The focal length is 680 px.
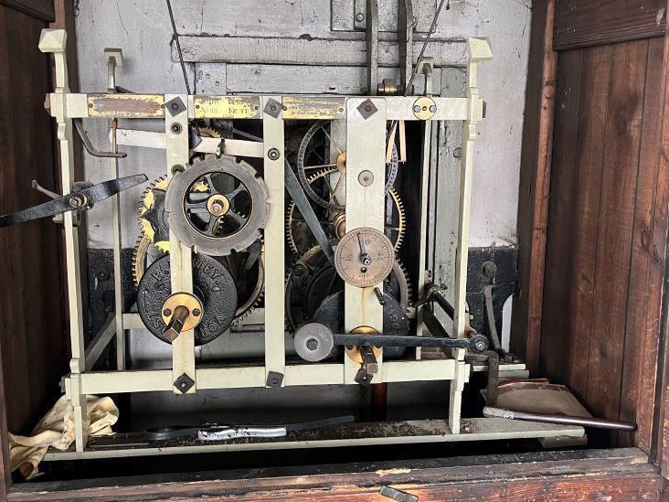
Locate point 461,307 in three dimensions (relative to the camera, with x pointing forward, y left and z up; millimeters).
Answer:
(1772, -335, -149)

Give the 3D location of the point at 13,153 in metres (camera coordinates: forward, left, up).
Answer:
(1.84, 0.86, 0.26)

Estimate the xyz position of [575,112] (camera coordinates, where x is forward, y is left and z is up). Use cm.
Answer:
(216, -77, 45)

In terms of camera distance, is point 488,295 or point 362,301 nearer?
point 362,301

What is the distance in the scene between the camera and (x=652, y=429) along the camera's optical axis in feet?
5.74

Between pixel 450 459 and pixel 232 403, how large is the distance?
3.31ft

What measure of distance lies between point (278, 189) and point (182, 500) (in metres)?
0.77

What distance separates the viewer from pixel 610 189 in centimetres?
198

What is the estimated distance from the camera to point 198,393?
2.49m

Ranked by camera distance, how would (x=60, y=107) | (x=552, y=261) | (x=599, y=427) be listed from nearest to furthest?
(x=60, y=107), (x=599, y=427), (x=552, y=261)

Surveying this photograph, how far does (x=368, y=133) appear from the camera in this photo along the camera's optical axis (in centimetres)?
164

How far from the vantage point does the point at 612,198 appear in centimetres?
197

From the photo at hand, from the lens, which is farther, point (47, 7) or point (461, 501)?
point (47, 7)

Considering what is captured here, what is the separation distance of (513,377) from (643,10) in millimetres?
1241

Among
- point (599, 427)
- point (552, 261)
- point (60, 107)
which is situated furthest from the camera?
point (552, 261)

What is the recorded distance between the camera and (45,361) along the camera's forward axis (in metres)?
2.10

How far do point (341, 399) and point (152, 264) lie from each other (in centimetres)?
107

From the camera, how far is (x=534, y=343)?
2.42 m

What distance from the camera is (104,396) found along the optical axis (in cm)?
207

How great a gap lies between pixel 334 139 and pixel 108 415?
101 centimetres

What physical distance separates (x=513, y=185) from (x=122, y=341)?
1438 millimetres

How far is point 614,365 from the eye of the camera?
198 cm

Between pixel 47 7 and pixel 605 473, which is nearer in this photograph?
pixel 605 473
